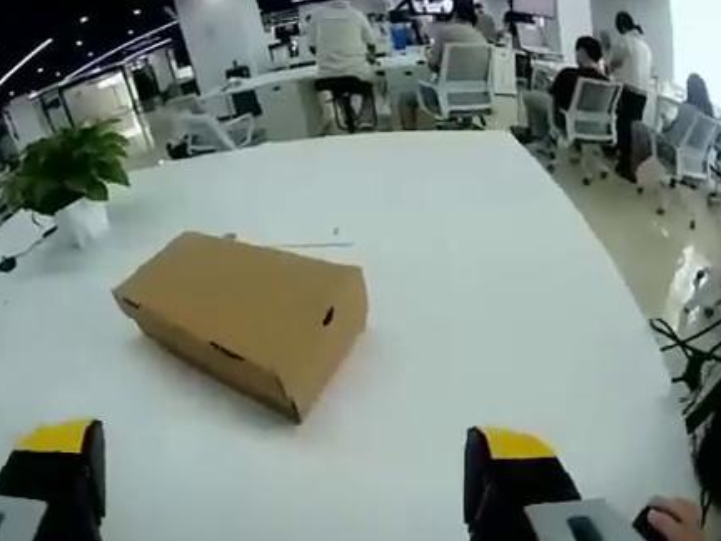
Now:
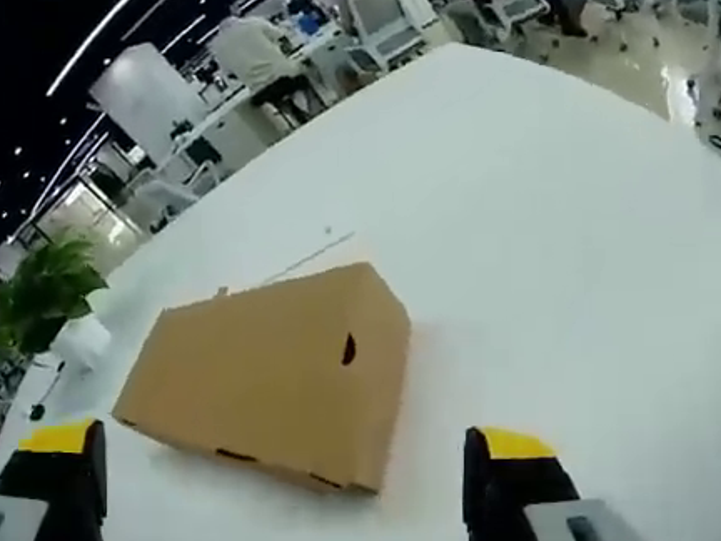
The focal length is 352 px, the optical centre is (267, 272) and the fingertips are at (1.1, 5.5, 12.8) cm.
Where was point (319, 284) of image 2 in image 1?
[319, 267]
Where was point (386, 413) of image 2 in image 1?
[333, 371]
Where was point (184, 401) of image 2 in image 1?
[189, 306]
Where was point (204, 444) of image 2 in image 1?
[199, 336]
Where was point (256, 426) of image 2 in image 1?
[245, 337]
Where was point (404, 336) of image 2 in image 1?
[361, 327]
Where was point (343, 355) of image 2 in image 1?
[324, 318]
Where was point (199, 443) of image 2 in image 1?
[195, 333]
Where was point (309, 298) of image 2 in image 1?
[308, 273]
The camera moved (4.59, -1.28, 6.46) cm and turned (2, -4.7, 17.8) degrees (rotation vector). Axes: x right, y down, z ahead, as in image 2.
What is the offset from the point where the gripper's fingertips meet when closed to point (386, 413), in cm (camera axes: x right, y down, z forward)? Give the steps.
Match in image 1: (333, 371)
Lens distortion: too large to triangulate
Depth by eye ≈ 24.9 cm
Right of the camera ≈ 9.3 cm
Down from the camera ≈ 11.0 cm
Offset = (right, down, depth) - fingertips = (9.3, 11.0, 24.9) - (1.1, 5.5, 12.8) = (8.2, 5.5, 12.1) cm
Is that point where the fingertips would close? no
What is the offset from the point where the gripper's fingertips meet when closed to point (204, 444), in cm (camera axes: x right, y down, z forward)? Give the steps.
Match in image 1: (199, 336)
Lens distortion: too large to triangulate
Depth by eye ≈ 23.8 cm
Right of the camera ≈ -4.7 cm
Down from the camera ≈ 12.9 cm
Offset = (right, down, depth) - fingertips = (-4.7, 12.9, 23.8) - (1.1, 5.5, 12.8) = (-5.8, 7.4, 11.0) cm
Is that point where the fingertips would close? no
